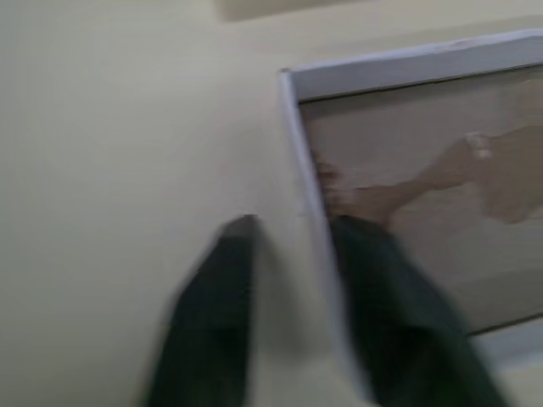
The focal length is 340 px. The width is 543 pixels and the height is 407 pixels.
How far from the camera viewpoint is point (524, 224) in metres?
0.109

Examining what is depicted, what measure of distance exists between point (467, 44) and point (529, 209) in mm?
58

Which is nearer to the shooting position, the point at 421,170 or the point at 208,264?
the point at 208,264

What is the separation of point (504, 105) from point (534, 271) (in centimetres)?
5.7

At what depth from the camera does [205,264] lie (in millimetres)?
75

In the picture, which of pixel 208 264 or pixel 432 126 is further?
pixel 432 126

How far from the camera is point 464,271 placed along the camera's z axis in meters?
0.100

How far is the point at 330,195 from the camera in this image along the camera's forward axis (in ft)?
0.333

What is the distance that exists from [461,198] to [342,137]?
42 mm

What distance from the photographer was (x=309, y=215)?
0.291 ft

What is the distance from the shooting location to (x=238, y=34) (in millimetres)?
128

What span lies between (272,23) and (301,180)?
7.6cm

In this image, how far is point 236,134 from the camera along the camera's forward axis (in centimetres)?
11.5

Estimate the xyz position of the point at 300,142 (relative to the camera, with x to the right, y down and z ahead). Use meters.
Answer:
(0.009, -0.017, 0.093)

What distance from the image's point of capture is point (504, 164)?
0.110m

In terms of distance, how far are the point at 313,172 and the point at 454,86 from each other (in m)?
0.062

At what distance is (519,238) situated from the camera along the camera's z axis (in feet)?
0.350

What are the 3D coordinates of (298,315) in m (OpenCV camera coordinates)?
(0.009, 0.031, 0.093)

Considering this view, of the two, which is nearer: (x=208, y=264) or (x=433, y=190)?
(x=208, y=264)

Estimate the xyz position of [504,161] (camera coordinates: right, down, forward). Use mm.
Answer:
(79, -14, 110)

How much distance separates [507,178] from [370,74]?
0.057m
